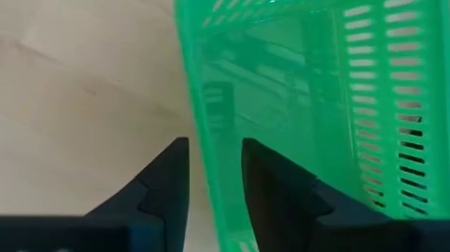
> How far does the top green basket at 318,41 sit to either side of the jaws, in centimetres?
right by 7.0 centimetres
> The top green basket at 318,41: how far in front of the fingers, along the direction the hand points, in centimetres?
8.7 centimetres
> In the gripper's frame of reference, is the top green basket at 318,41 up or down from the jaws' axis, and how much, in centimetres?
up by 2.7 centimetres
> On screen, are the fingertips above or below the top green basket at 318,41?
below
